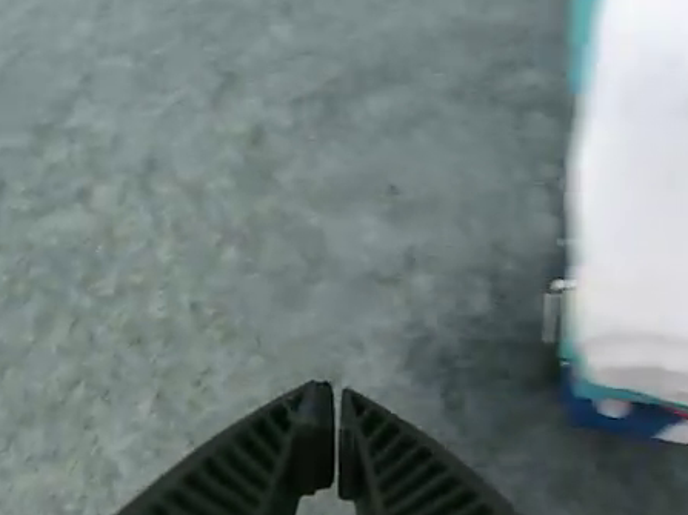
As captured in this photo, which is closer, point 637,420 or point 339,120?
point 637,420

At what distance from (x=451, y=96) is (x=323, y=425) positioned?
154mm

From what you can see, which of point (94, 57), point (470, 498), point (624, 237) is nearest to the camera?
point (470, 498)

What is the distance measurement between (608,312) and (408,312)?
0.227ft

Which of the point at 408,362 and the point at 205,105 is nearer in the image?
the point at 408,362

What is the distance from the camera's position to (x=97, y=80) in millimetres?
257

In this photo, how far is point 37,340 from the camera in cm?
22.3

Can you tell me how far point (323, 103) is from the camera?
0.24m

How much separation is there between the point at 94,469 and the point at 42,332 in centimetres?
4.7

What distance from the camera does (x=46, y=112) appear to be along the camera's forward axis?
0.833 ft

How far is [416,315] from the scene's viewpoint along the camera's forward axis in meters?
0.21

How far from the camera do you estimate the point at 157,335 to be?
0.22 meters

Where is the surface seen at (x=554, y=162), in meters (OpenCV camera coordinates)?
(0.070, -0.032, 0.229)

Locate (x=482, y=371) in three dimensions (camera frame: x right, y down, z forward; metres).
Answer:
(0.042, 0.034, 0.207)

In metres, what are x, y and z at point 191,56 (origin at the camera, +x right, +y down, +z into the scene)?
(-0.054, -0.072, 0.257)

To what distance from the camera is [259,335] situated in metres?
0.22

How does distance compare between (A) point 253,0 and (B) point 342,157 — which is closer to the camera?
(B) point 342,157

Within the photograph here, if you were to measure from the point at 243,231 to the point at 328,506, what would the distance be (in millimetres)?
91

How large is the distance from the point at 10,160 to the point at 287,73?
100mm

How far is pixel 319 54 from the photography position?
0.25 m

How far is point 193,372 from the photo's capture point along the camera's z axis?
21.5cm

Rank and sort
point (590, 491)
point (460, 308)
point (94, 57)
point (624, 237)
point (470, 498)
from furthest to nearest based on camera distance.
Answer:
1. point (94, 57)
2. point (460, 308)
3. point (590, 491)
4. point (624, 237)
5. point (470, 498)

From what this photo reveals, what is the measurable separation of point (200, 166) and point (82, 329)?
0.07m
